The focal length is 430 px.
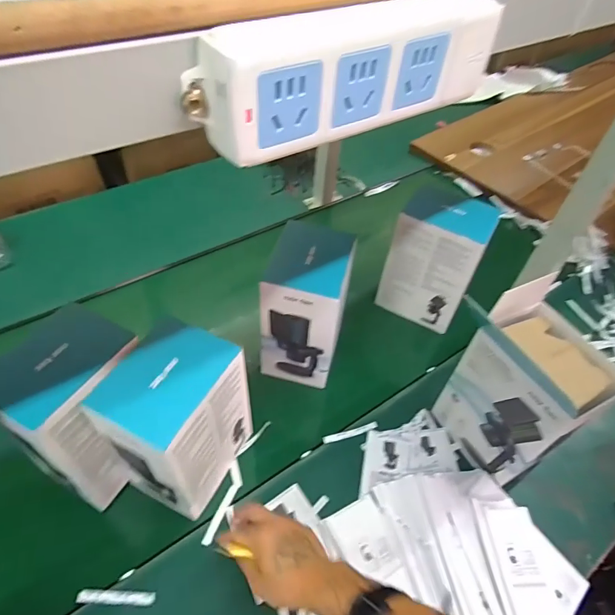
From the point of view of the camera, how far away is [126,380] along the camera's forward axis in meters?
0.486

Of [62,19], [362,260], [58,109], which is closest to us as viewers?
[62,19]

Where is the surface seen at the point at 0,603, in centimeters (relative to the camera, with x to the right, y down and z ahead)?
(-38.0, 36.6, 53.4)

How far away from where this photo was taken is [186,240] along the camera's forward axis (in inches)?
49.32

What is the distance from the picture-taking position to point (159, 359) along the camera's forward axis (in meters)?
0.506

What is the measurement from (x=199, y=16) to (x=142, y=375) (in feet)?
1.313

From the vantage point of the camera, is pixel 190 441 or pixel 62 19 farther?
pixel 190 441

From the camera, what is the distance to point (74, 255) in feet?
3.721

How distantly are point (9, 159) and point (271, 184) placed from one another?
3.319 ft

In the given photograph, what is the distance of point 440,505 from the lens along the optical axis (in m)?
0.597

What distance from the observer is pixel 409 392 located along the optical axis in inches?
28.53

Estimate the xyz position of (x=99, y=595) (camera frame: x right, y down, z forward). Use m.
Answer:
(-0.259, 0.358, 0.538)

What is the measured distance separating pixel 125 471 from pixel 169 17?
578 mm

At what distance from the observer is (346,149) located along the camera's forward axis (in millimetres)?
1170

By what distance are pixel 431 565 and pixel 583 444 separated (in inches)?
13.78

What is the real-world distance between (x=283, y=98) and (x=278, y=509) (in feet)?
1.905

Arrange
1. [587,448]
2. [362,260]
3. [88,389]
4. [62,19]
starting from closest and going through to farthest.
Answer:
[62,19]
[88,389]
[587,448]
[362,260]

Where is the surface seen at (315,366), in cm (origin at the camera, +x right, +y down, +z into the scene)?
(1.4, 9.8, 71.9)

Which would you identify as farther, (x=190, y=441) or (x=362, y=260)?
(x=362, y=260)

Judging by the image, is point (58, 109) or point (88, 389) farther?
point (88, 389)

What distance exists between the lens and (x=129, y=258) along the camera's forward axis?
1.205 m

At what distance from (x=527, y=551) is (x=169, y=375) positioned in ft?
1.707

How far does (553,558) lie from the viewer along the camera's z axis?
1.928 feet
